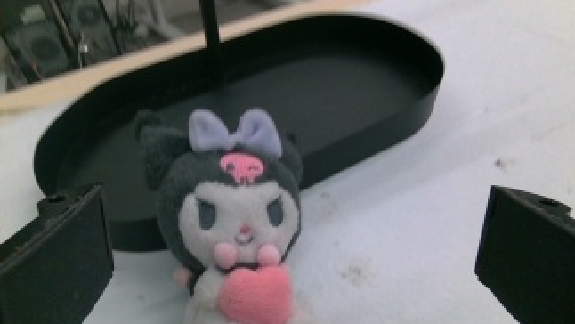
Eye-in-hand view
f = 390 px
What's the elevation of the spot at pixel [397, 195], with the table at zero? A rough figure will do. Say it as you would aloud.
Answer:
zero centimetres
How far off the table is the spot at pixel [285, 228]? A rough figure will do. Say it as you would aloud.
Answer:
five centimetres
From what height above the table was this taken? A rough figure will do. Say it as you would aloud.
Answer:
eighteen centimetres
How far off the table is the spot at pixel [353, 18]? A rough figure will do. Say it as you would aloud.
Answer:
three centimetres
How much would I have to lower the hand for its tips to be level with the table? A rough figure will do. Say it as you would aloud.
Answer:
nine centimetres
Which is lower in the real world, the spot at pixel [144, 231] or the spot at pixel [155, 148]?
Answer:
the spot at pixel [144, 231]
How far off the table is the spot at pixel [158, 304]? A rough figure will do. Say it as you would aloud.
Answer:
zero centimetres
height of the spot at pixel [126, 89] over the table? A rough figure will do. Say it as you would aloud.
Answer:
two centimetres
